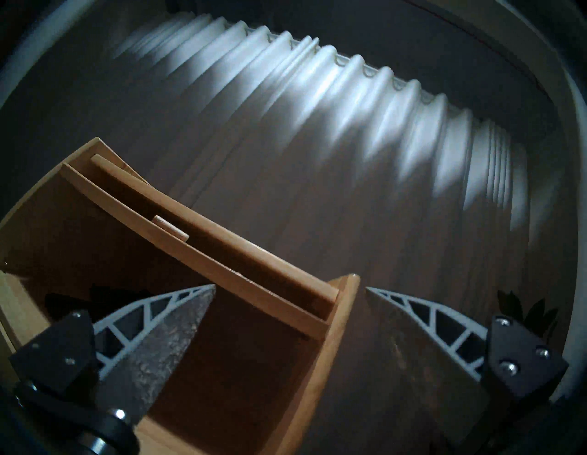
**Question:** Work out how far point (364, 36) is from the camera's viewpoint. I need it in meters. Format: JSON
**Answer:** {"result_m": 1.89}

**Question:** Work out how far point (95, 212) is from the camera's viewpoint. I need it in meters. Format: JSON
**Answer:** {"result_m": 0.31}

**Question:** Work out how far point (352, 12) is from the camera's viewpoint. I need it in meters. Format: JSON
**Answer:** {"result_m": 1.82}

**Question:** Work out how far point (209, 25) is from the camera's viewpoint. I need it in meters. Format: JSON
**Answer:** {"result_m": 1.68}

